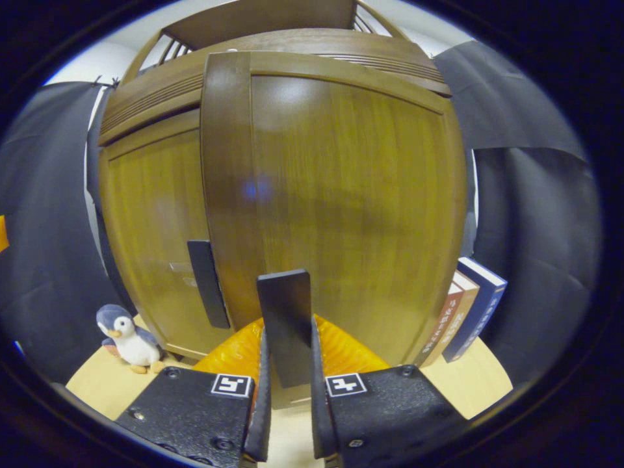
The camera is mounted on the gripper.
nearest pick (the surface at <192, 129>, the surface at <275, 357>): The surface at <275, 357>
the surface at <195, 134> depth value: 19.4 cm
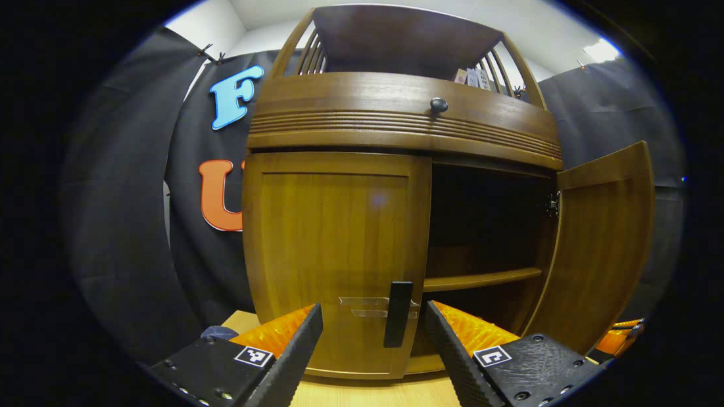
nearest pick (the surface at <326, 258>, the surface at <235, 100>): The surface at <326, 258>
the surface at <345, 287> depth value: 28.2 cm
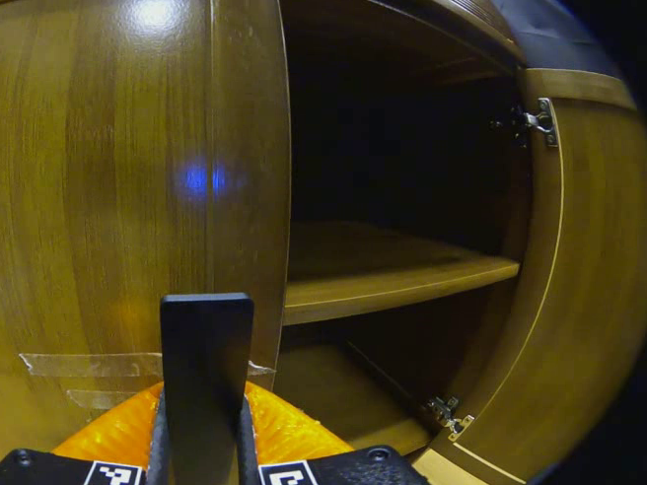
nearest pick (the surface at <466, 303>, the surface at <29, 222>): The surface at <29, 222>
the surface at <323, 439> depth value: 8.9 cm
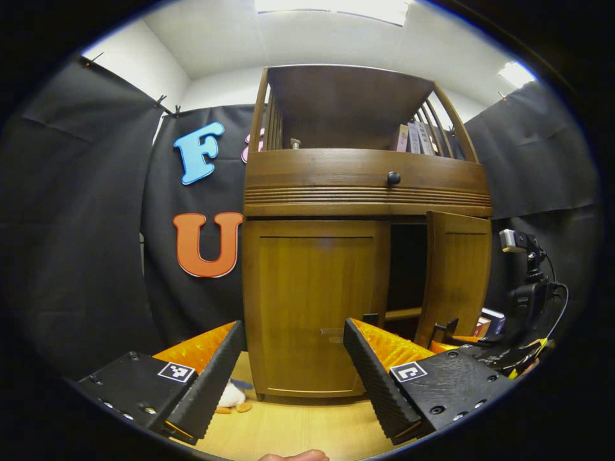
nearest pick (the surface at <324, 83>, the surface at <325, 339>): The surface at <325, 339>
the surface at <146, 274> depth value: 63.9 cm
